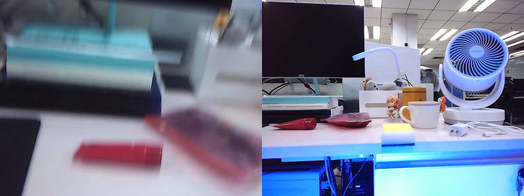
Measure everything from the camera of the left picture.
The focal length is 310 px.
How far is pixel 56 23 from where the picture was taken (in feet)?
2.281

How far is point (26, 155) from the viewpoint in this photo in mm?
436

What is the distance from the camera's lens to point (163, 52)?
76.2cm

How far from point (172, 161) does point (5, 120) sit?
0.276 meters

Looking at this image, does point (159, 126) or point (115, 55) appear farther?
point (115, 55)

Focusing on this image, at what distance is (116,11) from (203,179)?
0.468 metres

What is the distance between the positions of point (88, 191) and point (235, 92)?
41.4cm

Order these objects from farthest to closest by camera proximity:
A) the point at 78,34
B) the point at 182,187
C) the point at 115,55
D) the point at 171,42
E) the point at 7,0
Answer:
the point at 171,42 → the point at 7,0 → the point at 78,34 → the point at 115,55 → the point at 182,187

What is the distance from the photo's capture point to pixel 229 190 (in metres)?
0.413

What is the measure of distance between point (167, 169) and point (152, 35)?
420mm

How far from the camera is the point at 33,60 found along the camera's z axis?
1.801 ft

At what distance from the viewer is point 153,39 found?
0.766 m

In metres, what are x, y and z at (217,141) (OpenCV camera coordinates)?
(0.134, 0.067, 0.467)

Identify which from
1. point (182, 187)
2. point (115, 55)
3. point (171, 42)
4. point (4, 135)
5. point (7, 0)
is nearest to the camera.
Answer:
point (182, 187)

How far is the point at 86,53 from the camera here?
0.553 metres

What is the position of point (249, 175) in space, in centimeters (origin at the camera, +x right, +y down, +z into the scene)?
(16.1, 10.7, 40.4)

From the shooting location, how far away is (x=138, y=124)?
546mm

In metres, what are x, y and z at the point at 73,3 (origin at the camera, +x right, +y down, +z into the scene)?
(-0.126, -0.211, 0.708)

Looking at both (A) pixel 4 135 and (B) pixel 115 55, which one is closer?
(A) pixel 4 135

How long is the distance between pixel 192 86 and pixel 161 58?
6.99 inches

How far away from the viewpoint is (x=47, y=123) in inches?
20.51

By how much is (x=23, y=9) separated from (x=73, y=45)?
21.8cm
